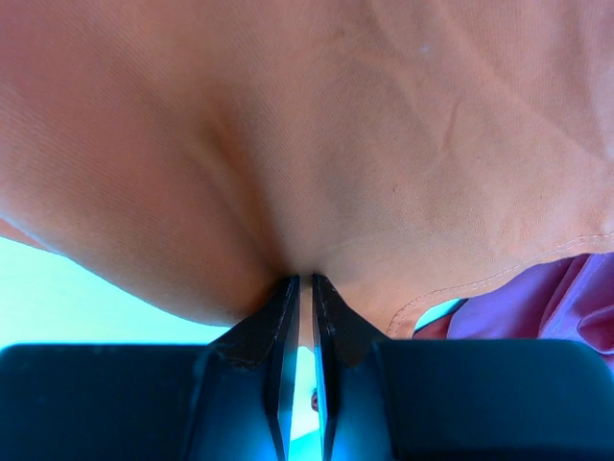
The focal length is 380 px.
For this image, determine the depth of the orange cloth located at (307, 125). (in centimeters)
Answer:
9.5
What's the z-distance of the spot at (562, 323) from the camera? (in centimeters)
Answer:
19.9
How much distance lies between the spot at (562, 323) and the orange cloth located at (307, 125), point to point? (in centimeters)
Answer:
18.8
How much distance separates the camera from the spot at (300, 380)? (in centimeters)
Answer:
26.4
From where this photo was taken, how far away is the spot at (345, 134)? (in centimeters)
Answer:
10.0
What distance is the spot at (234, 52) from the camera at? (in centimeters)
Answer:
7.6
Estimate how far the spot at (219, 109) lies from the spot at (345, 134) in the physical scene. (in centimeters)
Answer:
3.4
